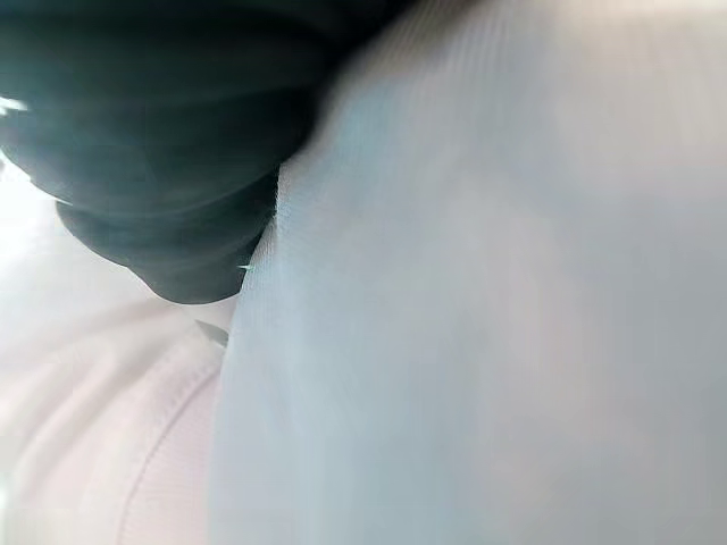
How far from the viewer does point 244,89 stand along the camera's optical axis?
0.214ft

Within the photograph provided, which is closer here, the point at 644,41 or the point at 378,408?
the point at 644,41

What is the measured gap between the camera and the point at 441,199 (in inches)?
3.21

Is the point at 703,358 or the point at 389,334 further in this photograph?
the point at 389,334

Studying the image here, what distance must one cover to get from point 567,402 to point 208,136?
0.289 ft

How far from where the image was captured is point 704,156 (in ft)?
0.20

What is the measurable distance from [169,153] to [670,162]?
92mm

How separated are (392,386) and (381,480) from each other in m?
0.02

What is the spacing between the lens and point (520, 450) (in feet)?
0.25

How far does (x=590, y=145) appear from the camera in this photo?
71 millimetres

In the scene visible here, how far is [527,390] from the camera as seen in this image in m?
0.07

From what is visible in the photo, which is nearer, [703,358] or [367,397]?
[703,358]

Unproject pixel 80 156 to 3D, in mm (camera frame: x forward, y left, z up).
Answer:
(62, 46, 23)

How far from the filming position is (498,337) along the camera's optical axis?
0.08m

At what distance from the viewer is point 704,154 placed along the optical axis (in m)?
0.06

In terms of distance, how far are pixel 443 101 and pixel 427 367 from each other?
6.0 centimetres

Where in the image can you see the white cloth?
[489,295]

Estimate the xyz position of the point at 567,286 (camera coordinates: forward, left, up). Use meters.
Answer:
(0.073, -0.045, 0.001)
